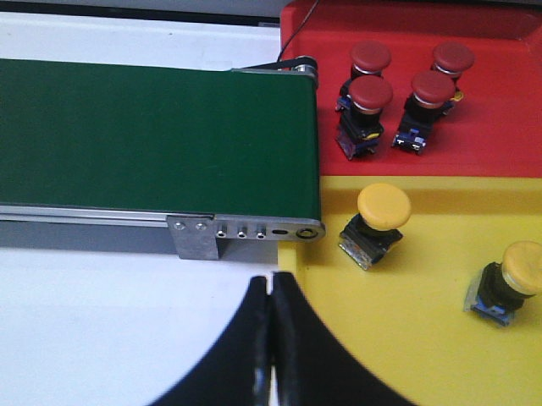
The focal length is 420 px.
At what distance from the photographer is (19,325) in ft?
1.042

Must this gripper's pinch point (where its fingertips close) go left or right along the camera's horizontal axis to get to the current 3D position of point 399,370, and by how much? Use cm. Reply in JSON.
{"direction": "right", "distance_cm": 9.2}

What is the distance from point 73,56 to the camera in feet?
1.592

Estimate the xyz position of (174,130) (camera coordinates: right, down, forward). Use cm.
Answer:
(-7.5, -5.0, 33.5)

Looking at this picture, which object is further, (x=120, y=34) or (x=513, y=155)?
(x=120, y=34)

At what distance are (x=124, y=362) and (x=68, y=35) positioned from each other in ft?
1.300

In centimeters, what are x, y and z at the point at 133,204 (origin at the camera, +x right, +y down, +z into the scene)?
(-9.6, 0.8, 29.6)

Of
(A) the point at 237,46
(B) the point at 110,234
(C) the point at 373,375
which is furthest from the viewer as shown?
(A) the point at 237,46

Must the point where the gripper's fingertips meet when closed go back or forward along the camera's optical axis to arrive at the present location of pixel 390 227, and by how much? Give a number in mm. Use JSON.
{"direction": "forward", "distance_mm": 172}

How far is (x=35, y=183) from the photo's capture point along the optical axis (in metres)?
0.302

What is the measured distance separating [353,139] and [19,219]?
0.280 metres

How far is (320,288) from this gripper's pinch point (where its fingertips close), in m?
0.230

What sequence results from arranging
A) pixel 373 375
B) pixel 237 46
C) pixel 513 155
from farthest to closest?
pixel 237 46 > pixel 513 155 > pixel 373 375

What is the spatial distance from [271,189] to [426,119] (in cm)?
17.5

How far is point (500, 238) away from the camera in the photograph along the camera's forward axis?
369 millimetres

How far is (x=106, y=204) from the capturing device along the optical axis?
295 millimetres

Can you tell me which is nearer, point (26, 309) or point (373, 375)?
point (373, 375)

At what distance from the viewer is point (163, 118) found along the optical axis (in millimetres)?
341

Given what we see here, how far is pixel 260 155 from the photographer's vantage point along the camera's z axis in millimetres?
325

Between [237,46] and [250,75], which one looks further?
[237,46]

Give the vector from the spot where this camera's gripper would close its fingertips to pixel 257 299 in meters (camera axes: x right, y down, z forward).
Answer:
(-0.005, -0.008, -0.020)

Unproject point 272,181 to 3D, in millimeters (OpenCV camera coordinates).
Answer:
(3, -9, 312)

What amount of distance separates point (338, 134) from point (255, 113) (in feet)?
0.347

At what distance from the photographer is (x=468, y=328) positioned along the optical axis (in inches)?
12.74

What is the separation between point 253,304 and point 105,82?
32.1cm

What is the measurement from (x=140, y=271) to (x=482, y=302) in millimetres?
266

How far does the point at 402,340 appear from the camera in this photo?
317 millimetres
